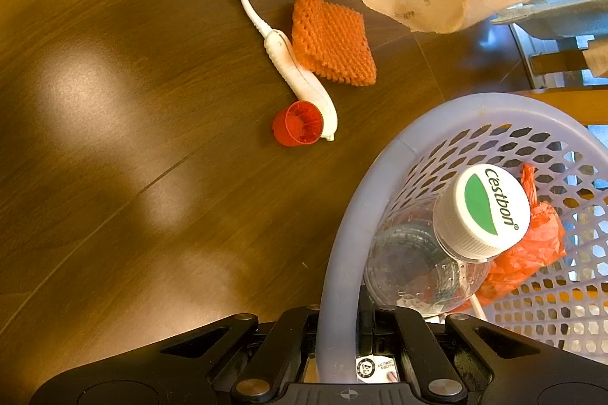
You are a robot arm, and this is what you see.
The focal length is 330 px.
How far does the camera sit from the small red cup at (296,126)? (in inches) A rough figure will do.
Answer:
11 in
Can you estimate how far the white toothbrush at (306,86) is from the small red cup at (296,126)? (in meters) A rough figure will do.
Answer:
0.04 m
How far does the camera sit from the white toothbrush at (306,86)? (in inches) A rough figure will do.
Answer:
11 in
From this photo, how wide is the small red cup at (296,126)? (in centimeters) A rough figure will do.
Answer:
5 cm
